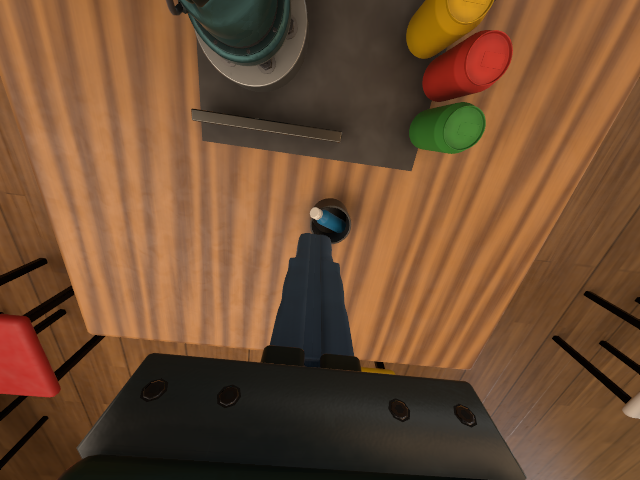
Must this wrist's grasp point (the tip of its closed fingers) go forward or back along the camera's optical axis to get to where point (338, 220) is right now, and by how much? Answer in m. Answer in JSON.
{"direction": "forward", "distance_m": 0.255}

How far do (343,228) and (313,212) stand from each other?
0.274 ft

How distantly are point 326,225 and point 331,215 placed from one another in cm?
1.9

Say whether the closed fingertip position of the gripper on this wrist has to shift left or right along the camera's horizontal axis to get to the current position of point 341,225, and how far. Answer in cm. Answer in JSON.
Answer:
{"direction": "right", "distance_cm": 4.3}

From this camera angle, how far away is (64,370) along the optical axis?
3.761 feet

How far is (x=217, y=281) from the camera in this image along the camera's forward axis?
519 millimetres

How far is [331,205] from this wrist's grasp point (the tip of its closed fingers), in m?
0.241

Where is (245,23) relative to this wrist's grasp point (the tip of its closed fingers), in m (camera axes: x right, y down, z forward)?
(-0.067, -0.210, 0.059)

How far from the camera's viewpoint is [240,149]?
1.344ft

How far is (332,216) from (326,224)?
18 mm

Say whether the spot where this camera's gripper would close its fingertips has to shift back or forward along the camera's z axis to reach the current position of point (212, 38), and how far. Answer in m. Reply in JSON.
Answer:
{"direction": "forward", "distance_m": 0.099}

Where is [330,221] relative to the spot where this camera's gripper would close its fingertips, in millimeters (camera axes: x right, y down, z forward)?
(22, -35, 235)

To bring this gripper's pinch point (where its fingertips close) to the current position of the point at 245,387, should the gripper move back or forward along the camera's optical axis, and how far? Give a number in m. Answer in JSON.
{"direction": "back", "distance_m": 0.116}

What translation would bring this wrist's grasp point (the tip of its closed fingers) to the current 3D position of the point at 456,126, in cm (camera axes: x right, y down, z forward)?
(17.1, -14.2, 12.3)

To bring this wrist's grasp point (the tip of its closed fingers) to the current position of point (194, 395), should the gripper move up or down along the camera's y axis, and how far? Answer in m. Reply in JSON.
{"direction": "down", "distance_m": 0.029}

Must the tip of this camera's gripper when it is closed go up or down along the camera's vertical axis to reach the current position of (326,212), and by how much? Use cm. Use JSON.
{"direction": "up", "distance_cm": 4.9}

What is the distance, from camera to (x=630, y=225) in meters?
1.267

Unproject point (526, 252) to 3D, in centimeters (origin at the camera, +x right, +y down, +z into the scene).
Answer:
(42.8, 2.6, 49.4)

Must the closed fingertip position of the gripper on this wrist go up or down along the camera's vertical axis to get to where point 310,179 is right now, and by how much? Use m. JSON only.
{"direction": "up", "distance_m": 0.113}

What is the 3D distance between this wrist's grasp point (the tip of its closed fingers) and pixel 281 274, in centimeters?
36.0
